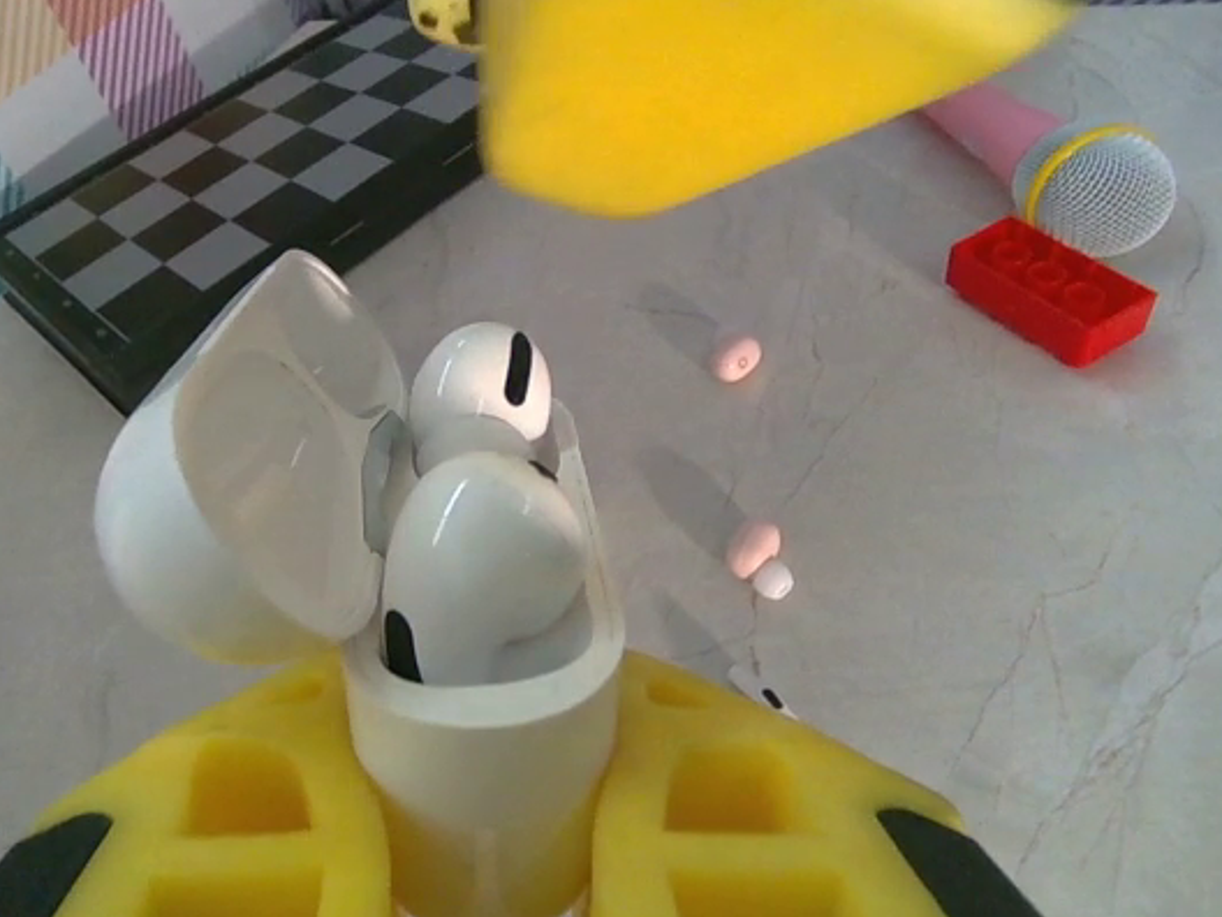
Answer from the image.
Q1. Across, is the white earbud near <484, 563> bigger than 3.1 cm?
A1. nope

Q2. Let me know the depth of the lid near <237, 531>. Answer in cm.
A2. 6 cm

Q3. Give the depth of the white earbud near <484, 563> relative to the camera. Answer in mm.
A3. 62 mm

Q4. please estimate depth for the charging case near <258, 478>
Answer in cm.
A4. 6 cm

